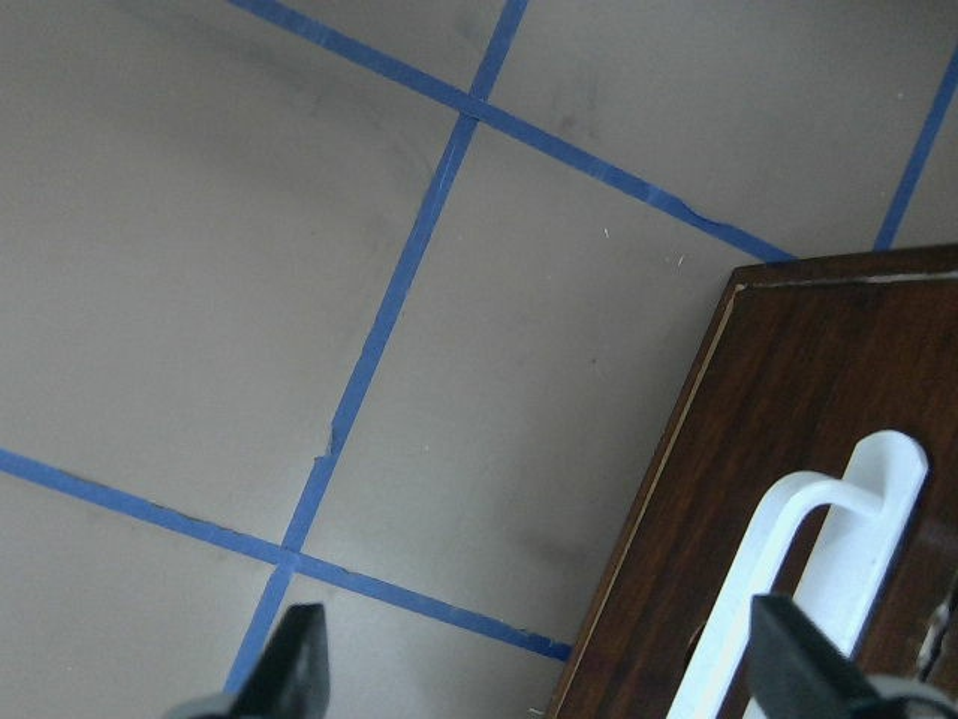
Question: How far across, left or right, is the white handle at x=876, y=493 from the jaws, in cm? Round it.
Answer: right: 11 cm

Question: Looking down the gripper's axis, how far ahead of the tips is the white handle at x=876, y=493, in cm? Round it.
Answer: 5 cm

